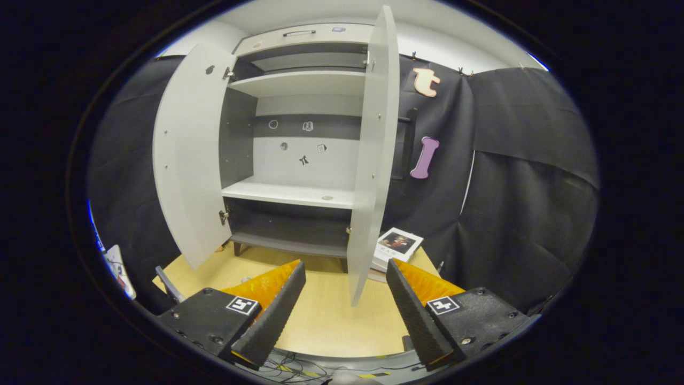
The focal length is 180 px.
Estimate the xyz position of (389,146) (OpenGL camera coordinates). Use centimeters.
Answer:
(5.8, 7.1, -19.7)

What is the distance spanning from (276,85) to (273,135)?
25.5 cm

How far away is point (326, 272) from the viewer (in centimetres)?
63.7

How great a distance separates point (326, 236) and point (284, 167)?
38.5cm

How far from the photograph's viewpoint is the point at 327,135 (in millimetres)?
653

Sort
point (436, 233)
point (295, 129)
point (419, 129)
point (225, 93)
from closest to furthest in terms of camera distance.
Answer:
point (225, 93)
point (295, 129)
point (419, 129)
point (436, 233)

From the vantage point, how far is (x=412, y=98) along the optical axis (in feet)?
2.609

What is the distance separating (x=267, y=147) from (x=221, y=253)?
2.003 ft

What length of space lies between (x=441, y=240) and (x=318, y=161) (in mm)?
1050

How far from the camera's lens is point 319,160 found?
692 millimetres

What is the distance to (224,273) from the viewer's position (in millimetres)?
520

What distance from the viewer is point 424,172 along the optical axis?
93.6 centimetres

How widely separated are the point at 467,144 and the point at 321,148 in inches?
35.13

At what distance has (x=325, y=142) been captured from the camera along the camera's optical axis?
2.181ft

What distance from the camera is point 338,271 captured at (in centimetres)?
64.8

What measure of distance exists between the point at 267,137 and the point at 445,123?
38.89 inches

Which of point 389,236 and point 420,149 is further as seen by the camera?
point 420,149

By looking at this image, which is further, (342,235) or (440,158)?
(440,158)

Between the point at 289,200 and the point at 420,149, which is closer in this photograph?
the point at 289,200

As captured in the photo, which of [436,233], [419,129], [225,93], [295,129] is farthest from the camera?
[436,233]

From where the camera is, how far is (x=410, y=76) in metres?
0.743

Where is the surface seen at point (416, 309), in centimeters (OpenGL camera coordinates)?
(4.1, -7.2, -6.9)

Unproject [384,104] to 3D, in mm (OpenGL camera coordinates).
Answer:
(55, 139, -190)
